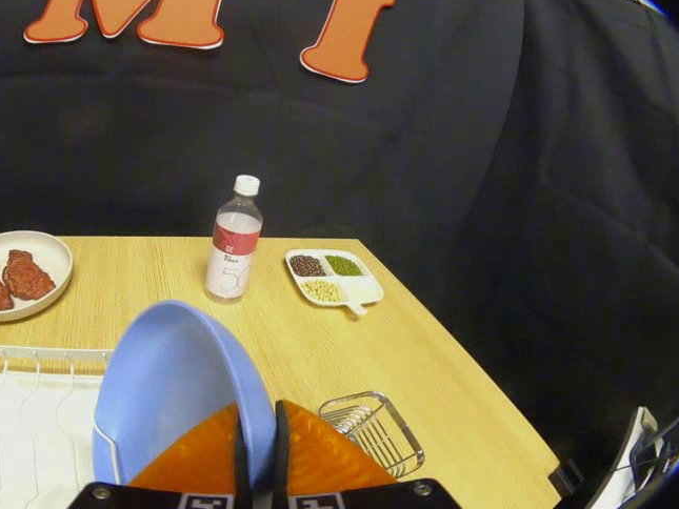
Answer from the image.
Pixel x=61, y=239 appears at a camera distance of 0.390m.
Relative to the camera, pixel x=98, y=368 sits at a depth of 0.252m.
The wooden table @ x=439, y=385 lies at roughly 0.401m from the camera.
In camera coordinates, the light blue plate @ x=171, y=380 has a depth of 0.179m.
Checking pixel x=59, y=39 against pixel x=84, y=232, the one with less depth is pixel x=59, y=39.
The distance of pixel x=84, y=232 from the wooden table @ x=439, y=385 is about 0.632m.
The distance between the lens and pixel x=201, y=65 is 0.438m.
The estimated depth of pixel x=78, y=411 from the camera is 0.201m.
